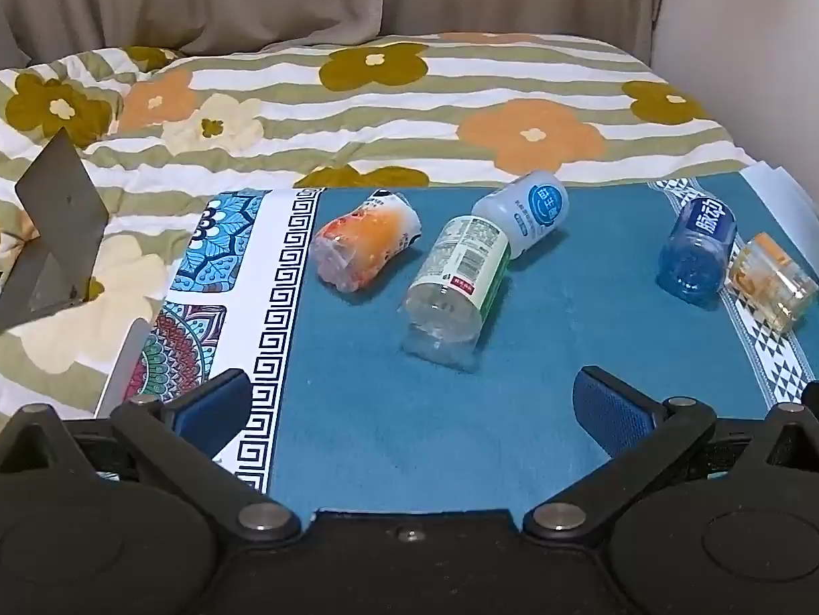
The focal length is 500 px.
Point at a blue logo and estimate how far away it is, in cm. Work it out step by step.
Location: (545, 205)
Edges: (545, 185), (545, 226)
Size in the image = 226 - 185 = 41 px
Physical size: about 3.5 cm
Distance from the camera = focal length * physical size / size in the image = 500 * 3.5 / 41 = 42.7 cm
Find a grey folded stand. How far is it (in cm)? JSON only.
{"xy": [53, 235], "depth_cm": 58.1}
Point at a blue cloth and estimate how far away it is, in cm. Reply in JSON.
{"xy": [422, 429], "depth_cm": 32.4}
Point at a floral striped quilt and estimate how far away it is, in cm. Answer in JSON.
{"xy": [354, 107], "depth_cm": 99.9}
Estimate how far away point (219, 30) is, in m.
1.336
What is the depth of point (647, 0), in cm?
123.5
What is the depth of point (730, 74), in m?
1.001
